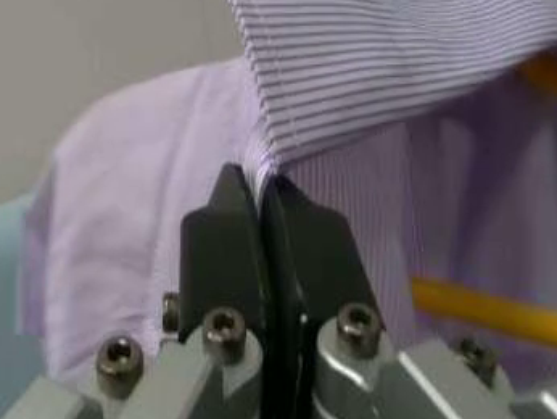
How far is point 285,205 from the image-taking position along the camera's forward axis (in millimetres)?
129

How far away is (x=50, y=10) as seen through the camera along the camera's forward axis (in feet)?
2.034

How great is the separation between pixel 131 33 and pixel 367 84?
55.1cm

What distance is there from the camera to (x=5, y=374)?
58.3cm

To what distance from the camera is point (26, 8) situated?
614 mm

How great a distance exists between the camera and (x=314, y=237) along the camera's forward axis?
4.74 inches

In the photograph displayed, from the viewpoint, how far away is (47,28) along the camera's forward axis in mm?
624

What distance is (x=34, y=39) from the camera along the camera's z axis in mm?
624

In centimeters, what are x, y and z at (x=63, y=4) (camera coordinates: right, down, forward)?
(-26.9, -19.3, 62.1)

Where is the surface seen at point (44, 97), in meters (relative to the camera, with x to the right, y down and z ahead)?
(-0.304, -0.109, 0.642)

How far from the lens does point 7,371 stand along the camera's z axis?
583 mm

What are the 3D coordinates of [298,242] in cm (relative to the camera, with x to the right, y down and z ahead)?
(0.4, 0.5, 11.8)

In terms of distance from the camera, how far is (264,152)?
0.456ft
